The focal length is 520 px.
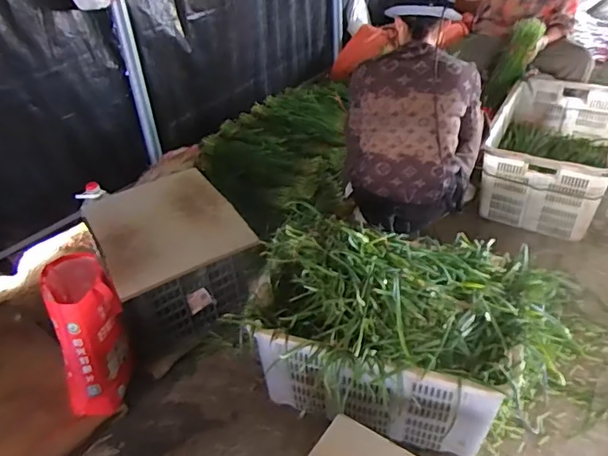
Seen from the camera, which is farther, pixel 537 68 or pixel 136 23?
pixel 537 68

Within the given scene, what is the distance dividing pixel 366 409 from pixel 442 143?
0.77 meters

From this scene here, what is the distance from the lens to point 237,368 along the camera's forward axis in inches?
61.85

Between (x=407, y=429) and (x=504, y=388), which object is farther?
(x=407, y=429)

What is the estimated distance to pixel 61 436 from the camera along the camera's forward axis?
1.45 meters

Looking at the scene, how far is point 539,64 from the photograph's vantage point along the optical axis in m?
2.29

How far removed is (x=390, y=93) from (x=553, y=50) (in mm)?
1168

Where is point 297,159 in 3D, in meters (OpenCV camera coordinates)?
(-0.026, -0.267, 2.022)

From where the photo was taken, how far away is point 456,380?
115.0 cm

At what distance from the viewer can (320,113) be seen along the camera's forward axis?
209.6 centimetres

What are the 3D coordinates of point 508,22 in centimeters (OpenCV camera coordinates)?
(89.4, -90.1, 231.5)

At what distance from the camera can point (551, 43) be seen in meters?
2.22

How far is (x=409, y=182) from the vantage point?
1579 millimetres

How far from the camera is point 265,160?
2.08 metres

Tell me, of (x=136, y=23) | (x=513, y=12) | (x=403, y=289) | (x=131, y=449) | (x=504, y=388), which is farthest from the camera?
(x=513, y=12)

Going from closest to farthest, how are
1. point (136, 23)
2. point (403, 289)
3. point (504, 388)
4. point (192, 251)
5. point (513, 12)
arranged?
1. point (504, 388)
2. point (403, 289)
3. point (192, 251)
4. point (136, 23)
5. point (513, 12)

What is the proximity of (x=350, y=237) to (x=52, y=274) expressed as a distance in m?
0.81

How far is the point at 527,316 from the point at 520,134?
1.13 metres

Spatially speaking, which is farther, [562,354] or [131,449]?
[562,354]

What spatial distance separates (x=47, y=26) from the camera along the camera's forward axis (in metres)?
1.64

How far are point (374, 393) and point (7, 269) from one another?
153.4 cm

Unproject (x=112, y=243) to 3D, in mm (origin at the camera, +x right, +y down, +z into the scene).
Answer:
(-547, 46, 1449)

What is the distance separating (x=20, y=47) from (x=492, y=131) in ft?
5.38
